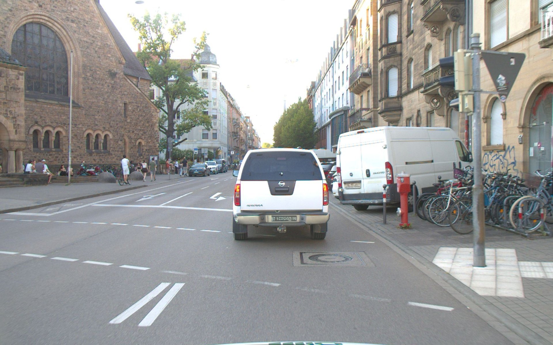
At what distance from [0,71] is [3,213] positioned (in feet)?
47.7

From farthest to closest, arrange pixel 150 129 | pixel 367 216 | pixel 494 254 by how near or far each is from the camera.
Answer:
pixel 150 129 > pixel 367 216 > pixel 494 254

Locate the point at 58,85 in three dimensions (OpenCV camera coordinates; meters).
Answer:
(-18.78, -6.76, 39.25)

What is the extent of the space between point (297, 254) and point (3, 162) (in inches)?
1319

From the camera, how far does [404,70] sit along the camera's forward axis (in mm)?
31482

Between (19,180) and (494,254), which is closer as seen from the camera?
(494,254)

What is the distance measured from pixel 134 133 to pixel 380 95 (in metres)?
26.7

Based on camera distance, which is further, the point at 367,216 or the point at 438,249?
the point at 367,216

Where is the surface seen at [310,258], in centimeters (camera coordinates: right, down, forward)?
(47, 135, 744)

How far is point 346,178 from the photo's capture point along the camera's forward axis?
14.4m

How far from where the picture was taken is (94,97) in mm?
42048

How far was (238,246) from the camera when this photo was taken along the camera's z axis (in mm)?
8373

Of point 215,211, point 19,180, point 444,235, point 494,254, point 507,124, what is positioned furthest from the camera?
point 19,180

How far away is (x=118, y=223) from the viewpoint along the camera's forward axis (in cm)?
1173

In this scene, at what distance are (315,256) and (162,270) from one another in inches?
96.2

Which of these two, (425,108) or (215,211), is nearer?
(215,211)

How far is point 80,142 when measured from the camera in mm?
40588

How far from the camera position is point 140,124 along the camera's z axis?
1935 inches

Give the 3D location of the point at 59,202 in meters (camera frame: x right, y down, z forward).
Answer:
(-8.90, 1.27, 18.68)

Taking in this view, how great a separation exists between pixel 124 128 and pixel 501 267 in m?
43.5

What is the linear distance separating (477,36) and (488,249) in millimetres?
2972

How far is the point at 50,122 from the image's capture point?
3777 cm

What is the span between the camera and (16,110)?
89.9ft
